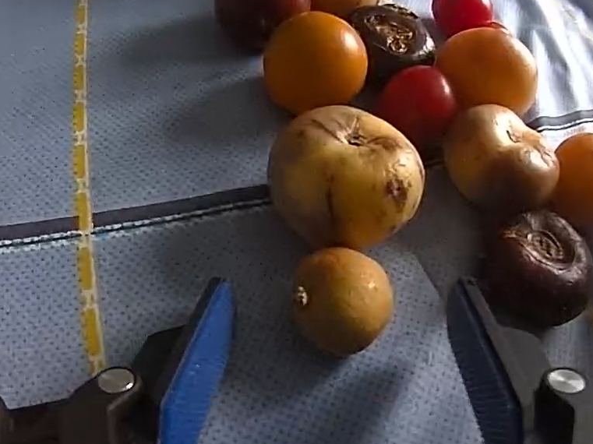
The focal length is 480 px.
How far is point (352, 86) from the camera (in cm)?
17.0
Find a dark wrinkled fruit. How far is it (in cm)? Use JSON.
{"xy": [535, 267], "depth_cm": 13.8}
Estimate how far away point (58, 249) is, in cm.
12.5
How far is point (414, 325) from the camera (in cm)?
13.8
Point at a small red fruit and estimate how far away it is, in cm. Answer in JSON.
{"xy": [418, 102], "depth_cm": 16.9}
